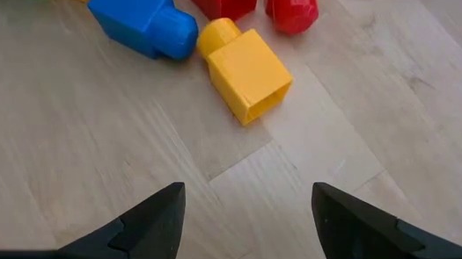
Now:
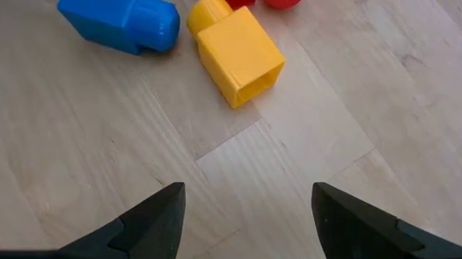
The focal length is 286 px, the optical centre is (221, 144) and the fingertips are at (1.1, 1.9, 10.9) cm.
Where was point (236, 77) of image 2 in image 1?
[247, 96]
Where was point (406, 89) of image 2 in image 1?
[414, 112]
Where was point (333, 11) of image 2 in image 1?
[341, 36]
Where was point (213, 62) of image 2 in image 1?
[223, 82]
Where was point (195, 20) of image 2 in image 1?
[206, 42]
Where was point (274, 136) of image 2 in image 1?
[285, 158]
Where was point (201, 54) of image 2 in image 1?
[212, 74]
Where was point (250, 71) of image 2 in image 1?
[260, 90]
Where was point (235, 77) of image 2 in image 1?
[246, 96]
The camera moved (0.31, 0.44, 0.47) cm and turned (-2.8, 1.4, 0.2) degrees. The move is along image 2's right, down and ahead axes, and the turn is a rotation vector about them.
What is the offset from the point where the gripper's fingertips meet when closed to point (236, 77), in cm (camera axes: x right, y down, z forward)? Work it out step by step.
Same point in image 1: (247, 96)
Lens distortion: small
Without the rotation = (247, 96) rotated by (2.8, -1.4, -0.2) degrees = (240, 82)
Disparity in y = 82 - 77 = 5 px, too small to triangulate
Estimated depth ≈ 14.3 cm
Right of the camera = (x - centre x) · depth / focal length = (236 - 221) · 14.3 / 286 = 0.8 cm
Down from the camera = (y - centre y) · depth / focal length = (77 - 144) · 14.3 / 286 = -3.4 cm
From the fingertips = (right, down, depth) - fingertips = (0.8, -3.4, 14.3) - (1.1, 1.9, 10.9) = (-0.3, -5.3, 3.4) cm
If I closed now, would that point be between the fingertips? no
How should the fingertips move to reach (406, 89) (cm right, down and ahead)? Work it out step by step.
Same point in image 1: (414, 112)
Lens distortion: small
Without the rotation = (414, 112) rotated by (2.8, -1.4, -0.2) degrees = (405, 98)
Disparity in y = 98 - 89 = 9 px, too small to triangulate
Estimated depth ≈ 17.4 cm
Right of the camera = (x - centre x) · depth / focal length = (406 - 221) · 17.4 / 286 = 11.3 cm
Down from the camera = (y - centre y) · depth / focal length = (89 - 144) · 17.4 / 286 = -3.3 cm
From the fingertips = (right, down, depth) - fingertips = (11.3, -3.3, 17.4) - (1.1, 1.9, 10.9) = (10.2, -5.2, 6.5) cm
If I closed now, would that point be between the fingertips? no
